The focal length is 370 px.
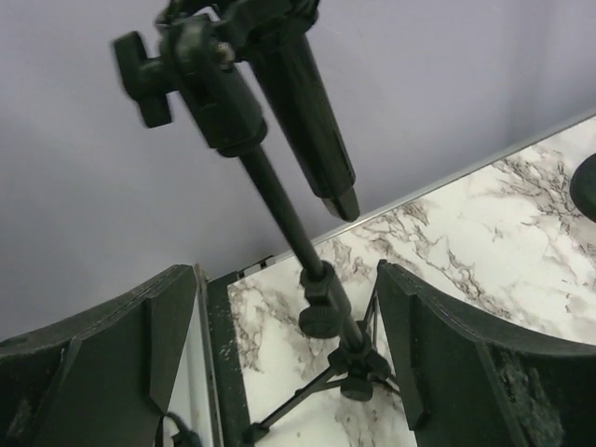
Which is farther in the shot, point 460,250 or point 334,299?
point 460,250

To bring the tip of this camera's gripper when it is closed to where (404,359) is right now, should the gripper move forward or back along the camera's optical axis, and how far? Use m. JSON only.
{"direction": "back", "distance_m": 0.037}

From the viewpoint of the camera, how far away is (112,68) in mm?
293

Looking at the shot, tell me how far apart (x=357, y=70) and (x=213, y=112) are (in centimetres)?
27.3

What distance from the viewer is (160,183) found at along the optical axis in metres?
0.37

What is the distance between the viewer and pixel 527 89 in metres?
0.42

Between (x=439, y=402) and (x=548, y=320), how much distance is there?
0.844ft

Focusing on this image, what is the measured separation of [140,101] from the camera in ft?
0.37

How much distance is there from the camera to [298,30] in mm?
162

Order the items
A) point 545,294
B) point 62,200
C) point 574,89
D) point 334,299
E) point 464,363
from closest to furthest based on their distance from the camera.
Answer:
point 464,363, point 334,299, point 545,294, point 62,200, point 574,89

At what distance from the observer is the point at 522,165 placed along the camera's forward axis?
39.6 centimetres

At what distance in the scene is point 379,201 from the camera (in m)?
0.45

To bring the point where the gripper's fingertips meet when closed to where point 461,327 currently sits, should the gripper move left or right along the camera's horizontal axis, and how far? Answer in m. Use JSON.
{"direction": "right", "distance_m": 0.042}

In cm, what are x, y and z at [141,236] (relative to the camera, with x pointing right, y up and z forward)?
(-17.5, -1.2, 39.9)

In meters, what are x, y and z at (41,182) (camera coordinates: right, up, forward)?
(-0.239, 0.040, 0.334)

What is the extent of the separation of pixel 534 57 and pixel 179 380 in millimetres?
503

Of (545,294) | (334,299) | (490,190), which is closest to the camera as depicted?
(334,299)

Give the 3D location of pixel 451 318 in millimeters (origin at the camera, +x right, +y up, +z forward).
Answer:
(36, -22, 86)

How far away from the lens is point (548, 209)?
349mm

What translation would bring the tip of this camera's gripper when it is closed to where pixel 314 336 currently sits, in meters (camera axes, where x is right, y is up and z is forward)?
(0.013, -0.036, 0.035)

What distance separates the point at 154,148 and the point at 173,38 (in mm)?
262

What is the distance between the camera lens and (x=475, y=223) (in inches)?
14.42

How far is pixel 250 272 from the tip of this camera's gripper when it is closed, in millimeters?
301

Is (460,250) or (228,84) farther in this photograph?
(460,250)

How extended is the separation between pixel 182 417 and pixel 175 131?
0.26 metres

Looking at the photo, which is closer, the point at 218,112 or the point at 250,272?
the point at 218,112

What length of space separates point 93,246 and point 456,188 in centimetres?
40.3
